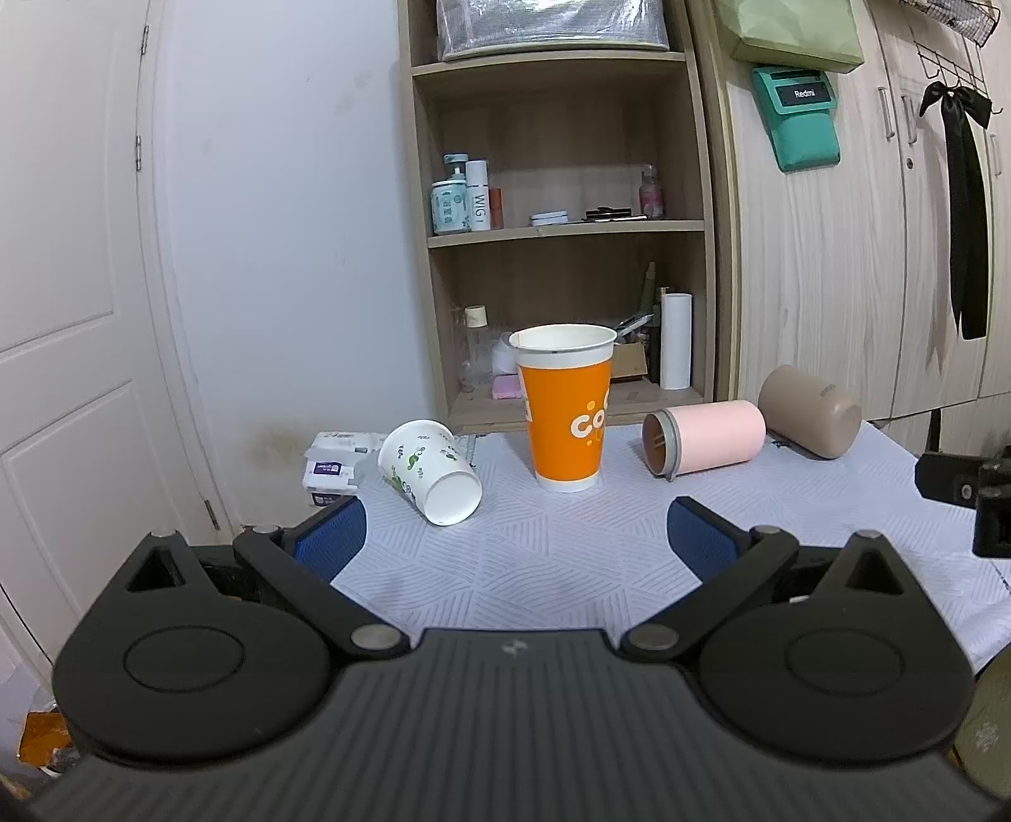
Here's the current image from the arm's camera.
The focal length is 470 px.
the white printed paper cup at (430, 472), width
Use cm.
Looks like 6.1 centimeters.
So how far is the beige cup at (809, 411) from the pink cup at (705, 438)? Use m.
It's about 0.125 meters.
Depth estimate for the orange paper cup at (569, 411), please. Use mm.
It's roughly 381 millimeters from the lens.
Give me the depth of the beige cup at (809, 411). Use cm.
40.1 centimeters.
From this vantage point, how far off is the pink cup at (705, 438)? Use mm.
Maybe 396 millimeters.
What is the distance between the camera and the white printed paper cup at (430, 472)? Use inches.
14.4 inches, roughly.
